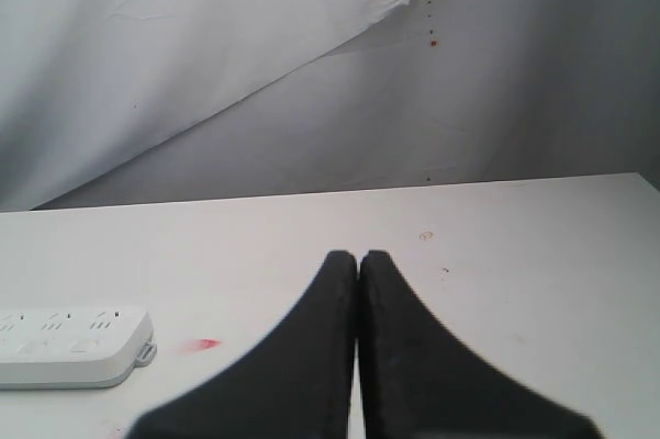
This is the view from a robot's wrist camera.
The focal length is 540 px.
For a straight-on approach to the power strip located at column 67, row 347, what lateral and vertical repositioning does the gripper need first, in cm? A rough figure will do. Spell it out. Twenty-one centimetres to the left / twenty centimetres down.
